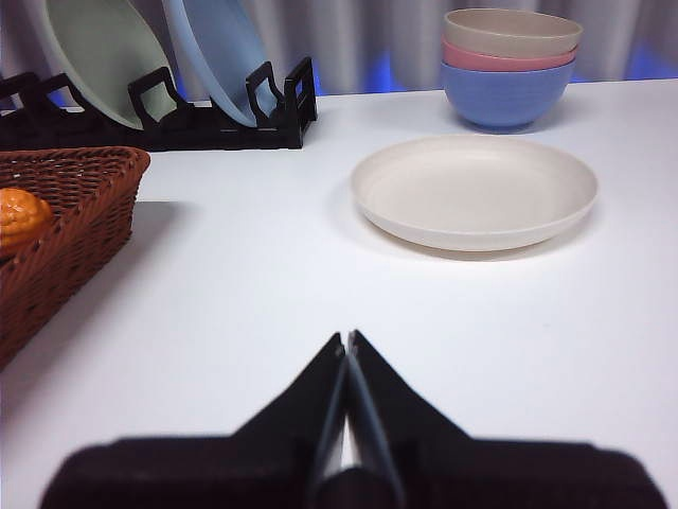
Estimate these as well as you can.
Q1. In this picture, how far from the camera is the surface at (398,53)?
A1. about 73.4cm

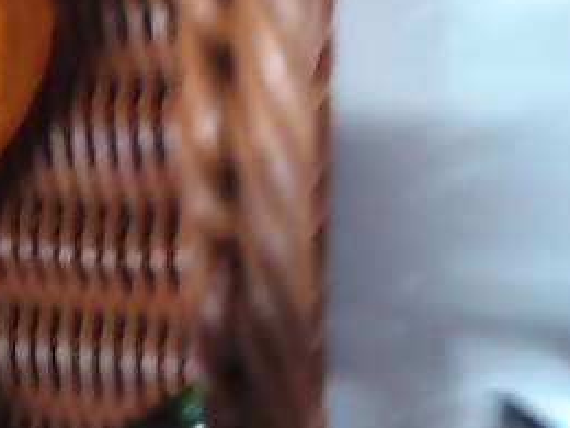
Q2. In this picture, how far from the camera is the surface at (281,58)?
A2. about 13.1cm

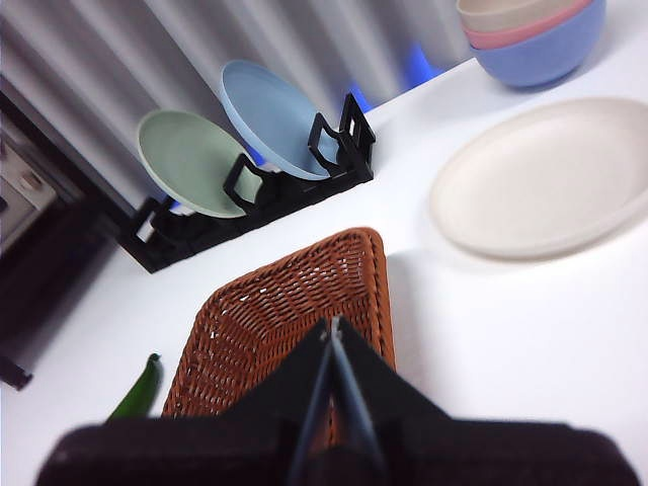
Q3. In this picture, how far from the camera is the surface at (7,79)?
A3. about 79.5cm

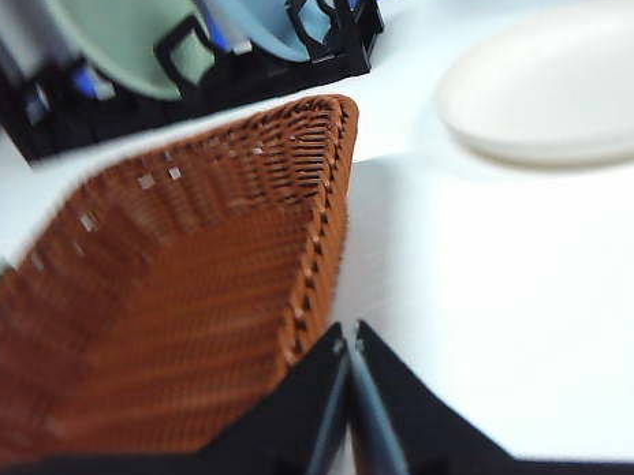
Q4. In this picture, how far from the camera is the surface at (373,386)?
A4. about 9.8cm

